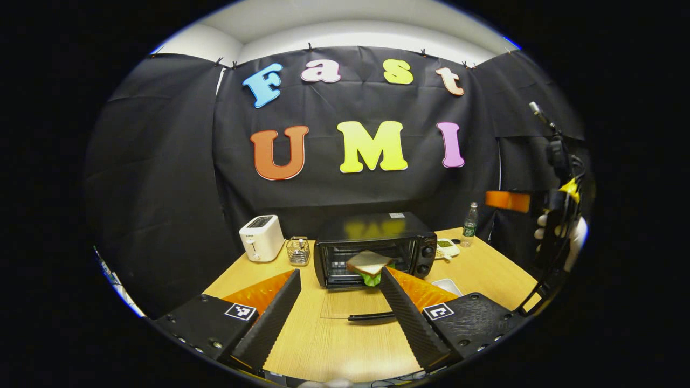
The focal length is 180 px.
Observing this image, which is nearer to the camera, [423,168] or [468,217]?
[468,217]

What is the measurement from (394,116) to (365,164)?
322mm

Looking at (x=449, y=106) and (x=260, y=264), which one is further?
(x=449, y=106)

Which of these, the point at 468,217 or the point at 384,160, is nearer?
the point at 468,217

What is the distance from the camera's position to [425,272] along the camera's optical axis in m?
0.387

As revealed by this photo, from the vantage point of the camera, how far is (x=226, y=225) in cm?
74.1

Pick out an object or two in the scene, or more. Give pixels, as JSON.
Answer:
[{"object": "oven", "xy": [375, 247]}, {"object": "worktop", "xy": [323, 344]}]

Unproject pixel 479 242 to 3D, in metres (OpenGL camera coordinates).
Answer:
(0.595, -0.222, -0.552)

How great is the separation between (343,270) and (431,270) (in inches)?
11.29

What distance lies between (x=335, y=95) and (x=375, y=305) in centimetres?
96.9

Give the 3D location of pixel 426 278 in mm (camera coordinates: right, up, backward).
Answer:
(250, -278, -423)

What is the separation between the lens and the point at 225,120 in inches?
26.22

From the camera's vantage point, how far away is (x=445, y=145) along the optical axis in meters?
0.729

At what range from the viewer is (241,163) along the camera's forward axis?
2.399 ft

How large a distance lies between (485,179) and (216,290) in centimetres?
138.9

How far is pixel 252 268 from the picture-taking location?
507 mm

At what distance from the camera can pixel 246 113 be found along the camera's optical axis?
702 mm

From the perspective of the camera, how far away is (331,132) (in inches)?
29.33
